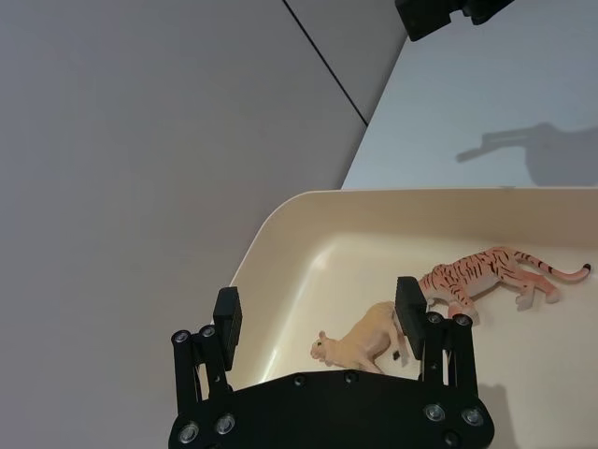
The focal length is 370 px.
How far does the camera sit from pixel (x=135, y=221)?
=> 27.3 cm
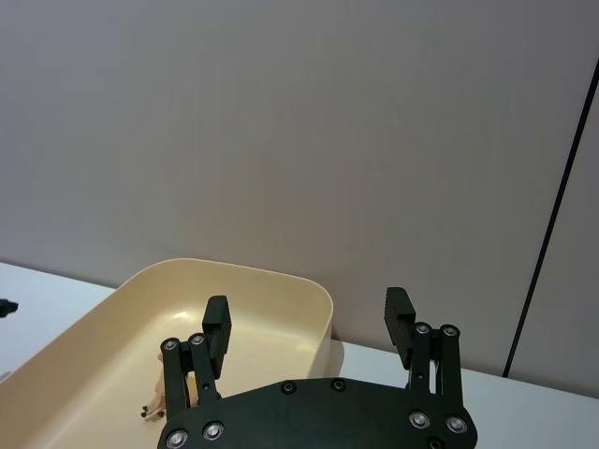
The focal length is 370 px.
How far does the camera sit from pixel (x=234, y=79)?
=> 34.4 cm
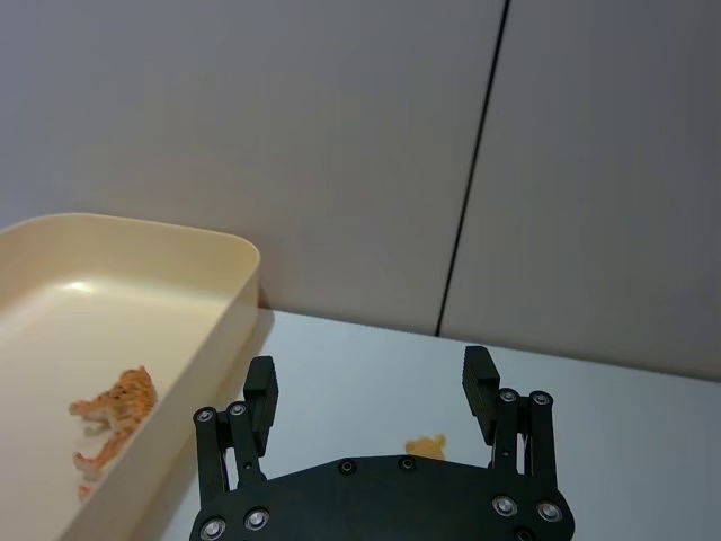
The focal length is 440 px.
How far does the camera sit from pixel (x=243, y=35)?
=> 36.2 cm
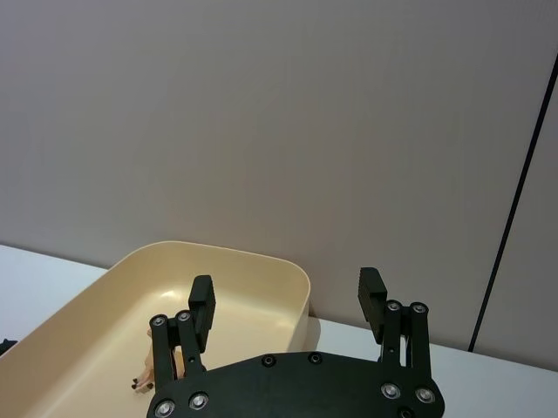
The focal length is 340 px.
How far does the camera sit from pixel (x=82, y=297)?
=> 39.3 cm
